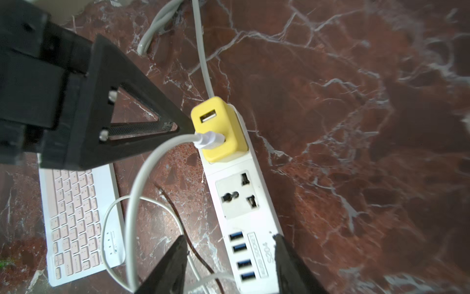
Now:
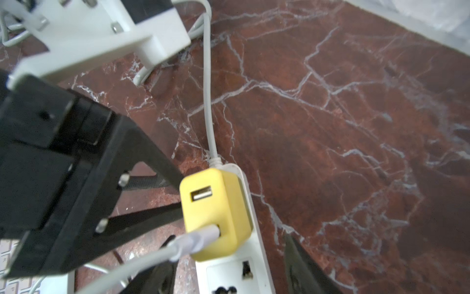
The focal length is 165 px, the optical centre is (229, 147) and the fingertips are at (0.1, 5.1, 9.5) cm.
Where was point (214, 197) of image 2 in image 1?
[218, 116]
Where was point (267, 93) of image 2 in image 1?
[255, 41]
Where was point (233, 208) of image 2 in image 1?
[233, 124]
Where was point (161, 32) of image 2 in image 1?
out of view
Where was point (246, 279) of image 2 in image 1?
[245, 184]
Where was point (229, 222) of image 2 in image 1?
[231, 131]
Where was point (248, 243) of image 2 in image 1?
[245, 160]
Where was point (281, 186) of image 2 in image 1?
[272, 121]
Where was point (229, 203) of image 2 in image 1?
[230, 120]
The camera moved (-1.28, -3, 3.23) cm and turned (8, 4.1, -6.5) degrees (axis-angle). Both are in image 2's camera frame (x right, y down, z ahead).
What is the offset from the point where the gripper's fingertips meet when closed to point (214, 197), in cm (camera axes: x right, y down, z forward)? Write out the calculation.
Match in image 1: (218, 116)
Lens distortion: small, but non-square pixels can throw off triangulation
Estimated depth: about 8.3 cm
Right of the camera: about -0.8 cm
Down from the camera: about 2.3 cm
Offset = (right, down, depth) - fingertips = (-0.8, 2.3, 8.3) - (0.1, 5.1, 9.5) = (-0.9, -2.8, -1.2) cm
If I closed now, would that point be between the fingertips? no
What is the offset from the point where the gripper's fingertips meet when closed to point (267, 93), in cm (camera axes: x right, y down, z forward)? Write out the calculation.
Match in image 1: (255, 41)
Lens distortion: small, but non-square pixels can throw off triangulation
Estimated depth: about 17.7 cm
Right of the camera: about 4.0 cm
Down from the camera: about -5.4 cm
Offset = (right, down, depth) - fingertips = (4.0, -5.4, 17.7) - (0.1, 5.1, 9.5) = (3.9, -10.5, 8.2) cm
If I closed now, would that point be between the fingertips? no
